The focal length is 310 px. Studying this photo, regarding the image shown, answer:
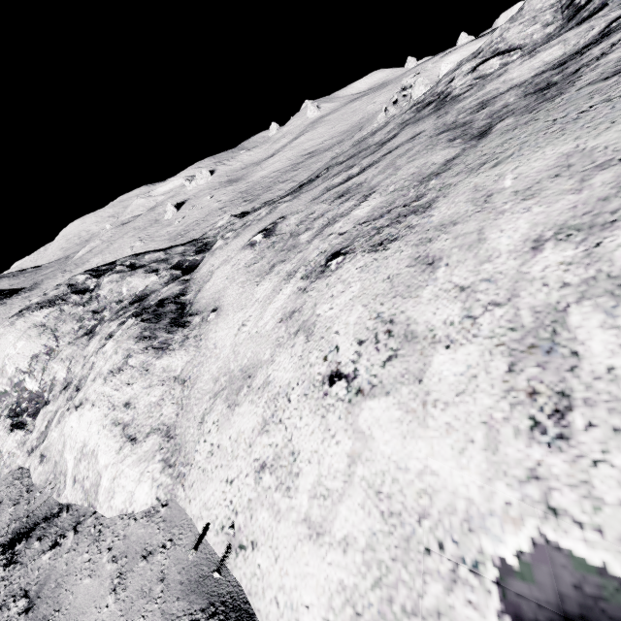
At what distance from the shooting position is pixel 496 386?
1.45 meters

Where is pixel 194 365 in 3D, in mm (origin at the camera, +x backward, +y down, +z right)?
(-3633, 641, -1357)

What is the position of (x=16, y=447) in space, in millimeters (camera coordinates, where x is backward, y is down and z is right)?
(-5215, 2306, -4930)

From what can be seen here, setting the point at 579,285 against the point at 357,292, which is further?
the point at 357,292

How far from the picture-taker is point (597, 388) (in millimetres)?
1222

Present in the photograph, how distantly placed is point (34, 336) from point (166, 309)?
11.2 ft

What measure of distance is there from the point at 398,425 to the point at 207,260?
5.52 m

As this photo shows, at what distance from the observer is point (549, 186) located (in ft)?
6.22

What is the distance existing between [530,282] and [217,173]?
80080 millimetres

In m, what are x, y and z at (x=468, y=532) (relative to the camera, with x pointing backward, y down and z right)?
(-1.29, 0.92, 0.66)

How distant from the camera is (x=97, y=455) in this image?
3.37 m

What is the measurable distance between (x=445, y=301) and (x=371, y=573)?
1461 millimetres

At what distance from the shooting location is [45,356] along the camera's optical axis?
610 centimetres

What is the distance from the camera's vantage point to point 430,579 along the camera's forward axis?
4.34 feet

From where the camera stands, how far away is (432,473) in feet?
4.77

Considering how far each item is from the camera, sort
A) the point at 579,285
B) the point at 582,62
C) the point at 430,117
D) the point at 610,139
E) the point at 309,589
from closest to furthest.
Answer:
the point at 579,285
the point at 309,589
the point at 610,139
the point at 582,62
the point at 430,117

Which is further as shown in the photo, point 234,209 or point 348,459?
point 234,209

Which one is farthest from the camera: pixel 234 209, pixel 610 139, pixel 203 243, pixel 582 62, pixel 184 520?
pixel 234 209

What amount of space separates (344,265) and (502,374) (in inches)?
62.8

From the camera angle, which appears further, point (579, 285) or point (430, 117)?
point (430, 117)

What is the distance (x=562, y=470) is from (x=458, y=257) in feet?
4.14

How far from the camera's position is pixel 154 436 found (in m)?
3.21

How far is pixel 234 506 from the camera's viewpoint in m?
2.19
